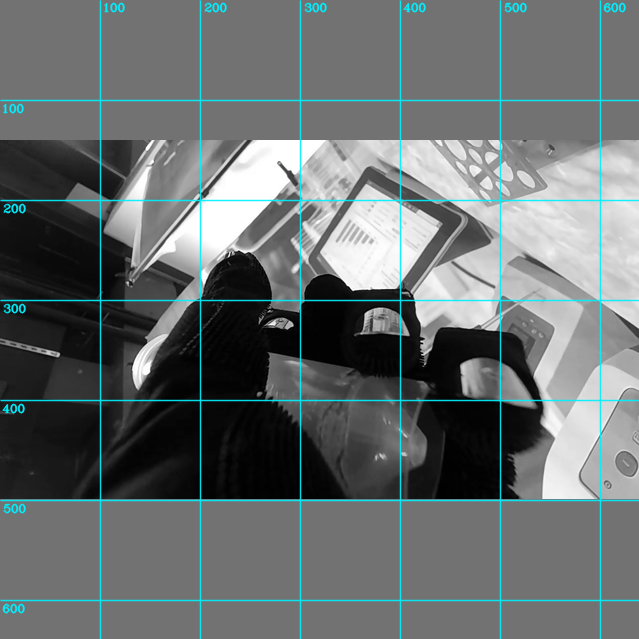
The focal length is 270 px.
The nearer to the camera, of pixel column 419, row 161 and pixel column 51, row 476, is pixel column 419, row 161.
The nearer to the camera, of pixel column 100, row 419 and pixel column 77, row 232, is pixel column 100, row 419.
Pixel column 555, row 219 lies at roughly 0.31 m from the camera.
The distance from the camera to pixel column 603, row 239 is 0.27 m.
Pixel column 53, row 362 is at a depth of 2.31 m.
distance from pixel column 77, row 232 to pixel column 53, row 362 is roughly 1.58 m
